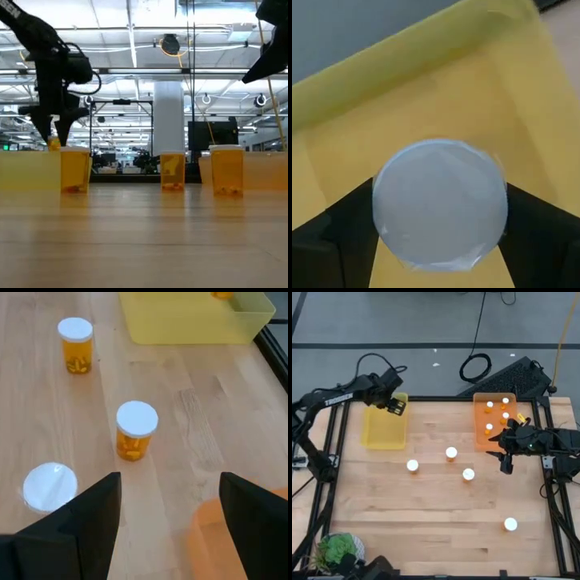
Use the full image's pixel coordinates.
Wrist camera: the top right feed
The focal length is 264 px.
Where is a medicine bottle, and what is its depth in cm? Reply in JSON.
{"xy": [439, 204], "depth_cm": 8.3}
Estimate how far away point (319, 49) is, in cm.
21.4
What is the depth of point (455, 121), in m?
0.197
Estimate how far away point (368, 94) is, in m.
0.199
